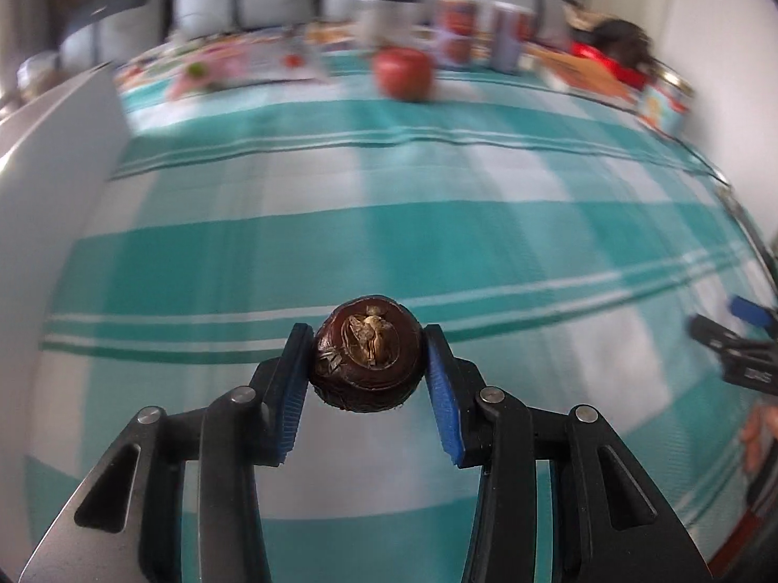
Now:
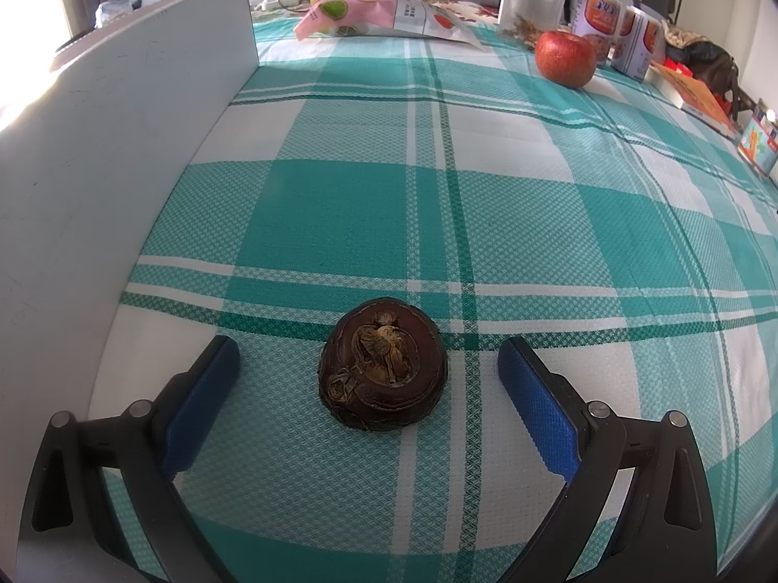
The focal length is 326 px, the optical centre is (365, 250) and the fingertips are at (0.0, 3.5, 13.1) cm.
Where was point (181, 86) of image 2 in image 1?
[62, 181]
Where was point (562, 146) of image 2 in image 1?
[370, 170]
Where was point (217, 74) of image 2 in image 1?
[92, 160]
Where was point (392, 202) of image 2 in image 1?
[195, 255]
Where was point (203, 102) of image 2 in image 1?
[81, 186]
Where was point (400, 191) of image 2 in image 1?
[200, 245]
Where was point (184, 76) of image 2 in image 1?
[63, 172]
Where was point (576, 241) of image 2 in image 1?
[350, 263]
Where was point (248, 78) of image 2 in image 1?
[123, 152]
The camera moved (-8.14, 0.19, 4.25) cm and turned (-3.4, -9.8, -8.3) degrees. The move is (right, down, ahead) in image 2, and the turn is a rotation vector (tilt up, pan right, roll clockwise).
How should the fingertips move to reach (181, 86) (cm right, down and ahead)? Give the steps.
In image 1: (62, 181)
Lens distortion: too large to triangulate
Depth by eye ≈ 15.4 cm
Right of the camera ≈ -11.0 cm
Down from the camera ≈ -9.8 cm
Offset = (right, down, depth) − fingertips = (-11.0, -9.8, 15.4) − (0.0, 3.5, 13.1) = (-11.0, -13.3, 2.3) cm
Would the fingertips close on that exact spot? no
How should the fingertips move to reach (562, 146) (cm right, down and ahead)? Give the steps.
In image 1: (370, 170)
Lens distortion: too large to triangulate
Depth by eye ≈ 18.3 cm
Right of the camera ≈ 13.4 cm
Down from the camera ≈ -7.0 cm
Offset = (right, down, depth) − fingertips = (13.4, -7.0, 18.3) − (0.0, 3.5, 13.1) = (13.4, -10.5, 5.2) cm
Would the fingertips close on that exact spot? no
